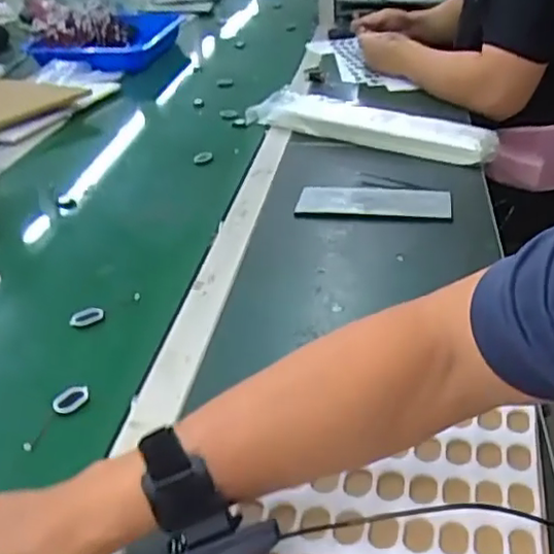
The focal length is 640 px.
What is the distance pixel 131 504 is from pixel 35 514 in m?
0.049

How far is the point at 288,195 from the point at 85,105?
50.9cm

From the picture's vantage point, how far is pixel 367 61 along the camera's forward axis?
1370mm

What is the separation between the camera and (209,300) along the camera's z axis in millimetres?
676

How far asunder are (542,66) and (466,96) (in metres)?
0.128

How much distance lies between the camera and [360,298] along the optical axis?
67.2 cm

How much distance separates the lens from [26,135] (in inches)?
43.20

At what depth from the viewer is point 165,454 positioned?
362 mm

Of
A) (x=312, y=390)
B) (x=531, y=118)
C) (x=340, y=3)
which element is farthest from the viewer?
(x=340, y=3)

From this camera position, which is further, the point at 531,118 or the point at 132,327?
the point at 531,118

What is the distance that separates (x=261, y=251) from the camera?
0.731m

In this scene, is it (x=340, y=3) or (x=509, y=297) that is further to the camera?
(x=340, y=3)

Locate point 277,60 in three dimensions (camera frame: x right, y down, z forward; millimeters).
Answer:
(12, -448, 1455)

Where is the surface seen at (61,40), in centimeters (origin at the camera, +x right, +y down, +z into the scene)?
(-39.5, -43.6, 138.1)

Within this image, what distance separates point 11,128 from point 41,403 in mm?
661

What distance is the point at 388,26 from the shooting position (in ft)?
4.476

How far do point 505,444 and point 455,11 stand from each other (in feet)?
3.869

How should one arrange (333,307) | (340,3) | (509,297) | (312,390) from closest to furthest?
(509,297)
(312,390)
(333,307)
(340,3)

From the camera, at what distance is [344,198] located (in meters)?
0.860

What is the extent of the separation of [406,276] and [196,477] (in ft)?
1.349

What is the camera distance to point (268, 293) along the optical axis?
648 mm

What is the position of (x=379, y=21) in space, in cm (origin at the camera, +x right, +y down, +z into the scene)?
(21.7, -51.2, 137.9)

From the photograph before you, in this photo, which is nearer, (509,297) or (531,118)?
(509,297)
